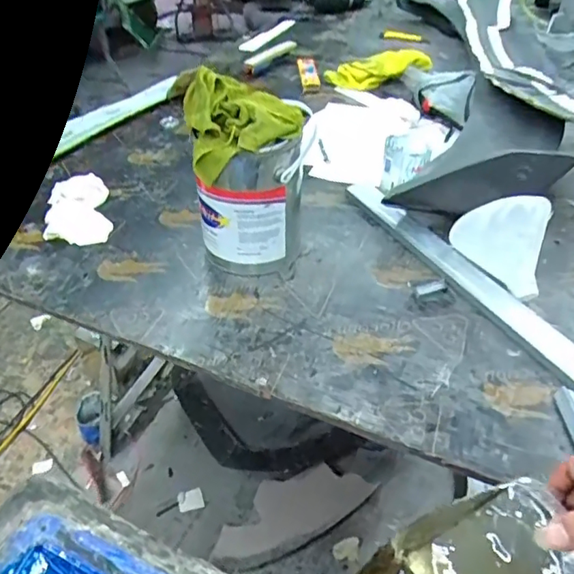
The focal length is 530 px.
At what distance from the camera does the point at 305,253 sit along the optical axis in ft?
2.955

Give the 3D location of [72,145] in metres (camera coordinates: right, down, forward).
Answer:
(-0.483, -0.319, 1.203)

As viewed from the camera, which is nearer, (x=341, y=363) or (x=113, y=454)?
(x=341, y=363)

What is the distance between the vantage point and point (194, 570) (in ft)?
1.873

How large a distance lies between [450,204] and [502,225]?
24.8 centimetres

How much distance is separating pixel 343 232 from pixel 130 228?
38.3 centimetres

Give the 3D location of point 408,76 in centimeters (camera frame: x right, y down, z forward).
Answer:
(34.0, -59.3, 149.9)

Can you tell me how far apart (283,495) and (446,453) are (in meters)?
0.926

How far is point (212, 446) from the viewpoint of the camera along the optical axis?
147.0 cm

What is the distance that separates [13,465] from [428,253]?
1357 mm

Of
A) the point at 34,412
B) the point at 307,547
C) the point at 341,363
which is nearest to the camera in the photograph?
the point at 341,363

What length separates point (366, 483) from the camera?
146.7 centimetres

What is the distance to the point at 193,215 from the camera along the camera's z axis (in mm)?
988

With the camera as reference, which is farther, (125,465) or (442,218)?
(125,465)

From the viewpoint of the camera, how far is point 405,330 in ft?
2.465

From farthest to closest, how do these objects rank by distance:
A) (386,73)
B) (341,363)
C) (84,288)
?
(386,73), (84,288), (341,363)

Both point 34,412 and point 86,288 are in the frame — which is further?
point 34,412

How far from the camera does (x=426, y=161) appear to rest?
970mm

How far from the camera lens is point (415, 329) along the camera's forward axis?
75.3cm

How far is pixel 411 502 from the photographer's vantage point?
1452 mm

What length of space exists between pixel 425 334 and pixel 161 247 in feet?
1.515

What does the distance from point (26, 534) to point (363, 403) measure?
0.401 meters

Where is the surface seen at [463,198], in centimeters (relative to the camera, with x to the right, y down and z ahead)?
(32.8, -16.4, 99.1)
